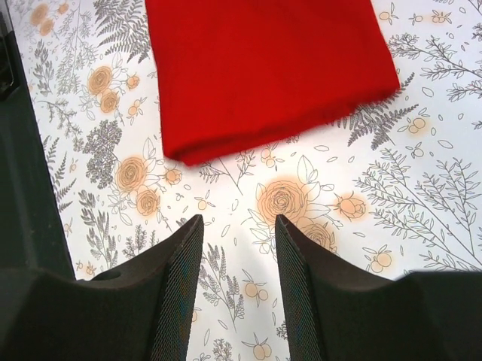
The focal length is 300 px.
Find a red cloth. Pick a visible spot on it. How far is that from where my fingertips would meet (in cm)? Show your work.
Where the fingertips would meet: at (238, 221), depth ≈ 14.9 cm
Red cloth: at (254, 71), depth ≈ 27.1 cm
Ahead = object depth - fingertip depth = 27.1 - 14.9 = 12.2 cm
Right of the fingertips ≈ 1.4 cm
Down from the fingertips ≈ -12.2 cm
Straight-line distance = √(ahead² + right² + down²) = √(12.2² + 1.4² + (-12.2)²) = 17.3 cm
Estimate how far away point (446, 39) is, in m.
0.235
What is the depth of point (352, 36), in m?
0.250
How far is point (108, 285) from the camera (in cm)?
6.4
